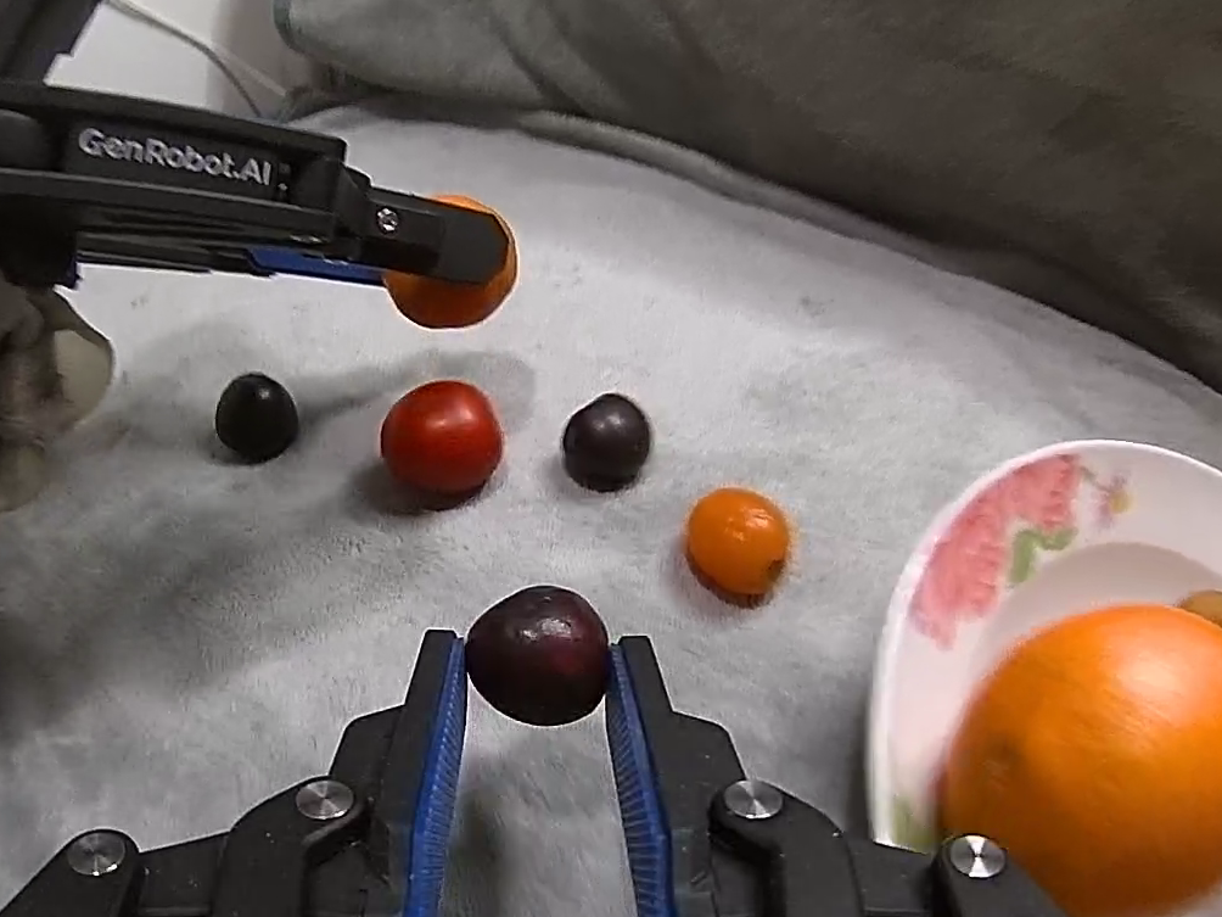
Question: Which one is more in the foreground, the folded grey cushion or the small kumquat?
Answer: small kumquat

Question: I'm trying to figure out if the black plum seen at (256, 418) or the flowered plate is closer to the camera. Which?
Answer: flowered plate

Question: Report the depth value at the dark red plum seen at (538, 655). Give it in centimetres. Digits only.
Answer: 11.4

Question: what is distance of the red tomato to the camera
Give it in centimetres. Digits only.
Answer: 19.5

